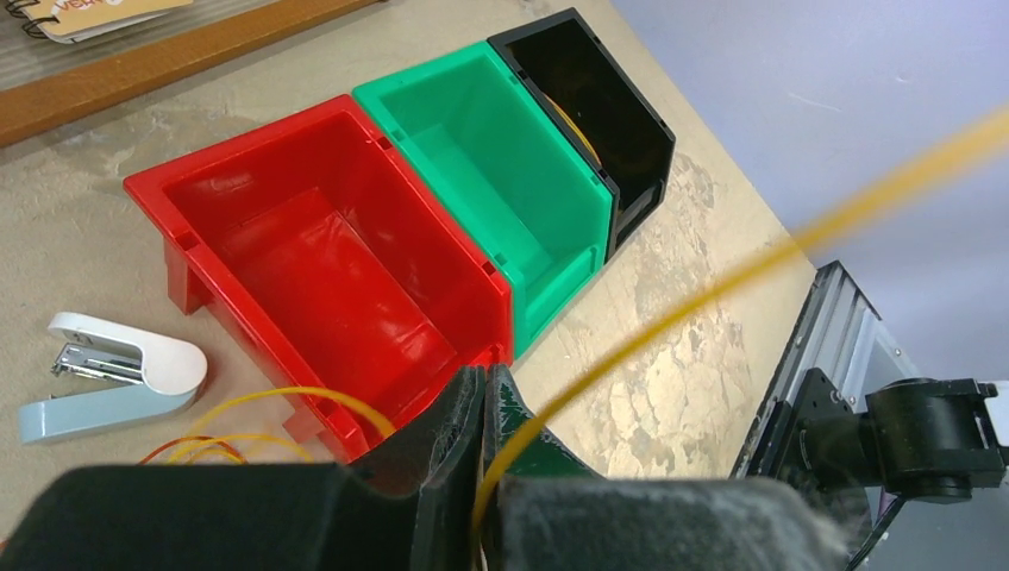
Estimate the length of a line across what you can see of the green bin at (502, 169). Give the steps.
Actual span: about 18.1 cm
Edges: (429, 62), (575, 294)
Apparent span = sqrt((575 - 429)^2 + (294 - 62)^2) = 274 px
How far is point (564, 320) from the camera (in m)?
0.402
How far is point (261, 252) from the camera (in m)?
0.298
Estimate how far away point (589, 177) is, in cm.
35.5
